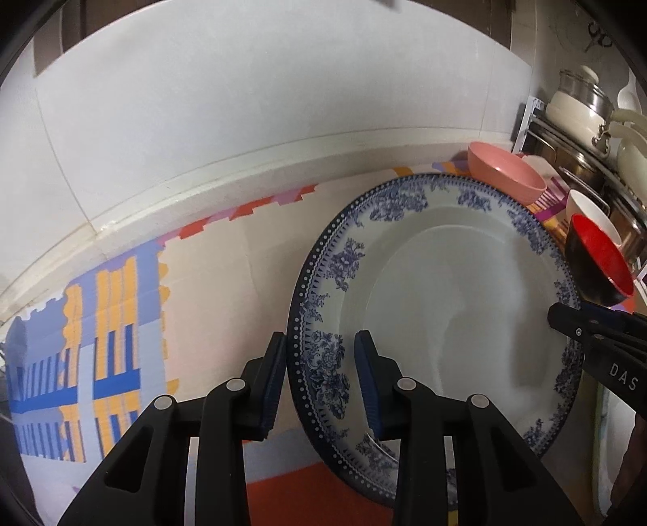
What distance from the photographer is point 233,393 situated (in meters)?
0.070

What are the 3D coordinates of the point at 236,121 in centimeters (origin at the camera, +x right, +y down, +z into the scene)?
(-7.9, -14.5, 19.2)

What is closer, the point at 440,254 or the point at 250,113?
the point at 440,254

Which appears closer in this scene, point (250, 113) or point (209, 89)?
point (209, 89)

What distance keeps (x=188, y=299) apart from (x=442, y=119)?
387mm

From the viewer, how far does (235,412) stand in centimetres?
6.6

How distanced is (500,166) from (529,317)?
27.9cm

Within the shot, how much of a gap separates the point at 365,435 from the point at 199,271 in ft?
0.573

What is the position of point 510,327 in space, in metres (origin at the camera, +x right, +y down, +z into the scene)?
(0.135, 0.037, 0.136)

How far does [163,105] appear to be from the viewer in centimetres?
14.6

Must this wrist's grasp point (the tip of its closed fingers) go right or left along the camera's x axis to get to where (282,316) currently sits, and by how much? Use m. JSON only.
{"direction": "left", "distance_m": 0.026}

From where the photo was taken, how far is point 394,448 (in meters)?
0.097

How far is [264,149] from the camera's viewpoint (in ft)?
0.746

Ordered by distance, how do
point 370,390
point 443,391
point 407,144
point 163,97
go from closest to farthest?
point 370,390
point 443,391
point 163,97
point 407,144

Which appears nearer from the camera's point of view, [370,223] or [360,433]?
[360,433]

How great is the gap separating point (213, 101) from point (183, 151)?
0.056m

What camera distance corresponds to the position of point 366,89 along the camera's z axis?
0.214 metres

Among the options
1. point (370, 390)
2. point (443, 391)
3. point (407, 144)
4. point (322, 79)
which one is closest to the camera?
point (370, 390)

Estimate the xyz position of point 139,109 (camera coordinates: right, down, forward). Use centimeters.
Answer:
(-15.8, -14.4, 13.6)

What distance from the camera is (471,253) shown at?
0.513 feet

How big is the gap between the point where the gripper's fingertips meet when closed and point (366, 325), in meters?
0.026

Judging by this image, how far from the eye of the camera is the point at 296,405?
0.340 feet

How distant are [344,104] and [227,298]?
22.7 centimetres

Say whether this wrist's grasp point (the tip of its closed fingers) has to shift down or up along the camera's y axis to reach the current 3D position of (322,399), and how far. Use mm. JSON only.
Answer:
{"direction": "down", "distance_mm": 23}

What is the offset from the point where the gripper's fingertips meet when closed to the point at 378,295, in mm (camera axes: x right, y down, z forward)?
(34, -23, 10)

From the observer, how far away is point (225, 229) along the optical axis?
0.221 m

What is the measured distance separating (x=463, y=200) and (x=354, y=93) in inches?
6.61
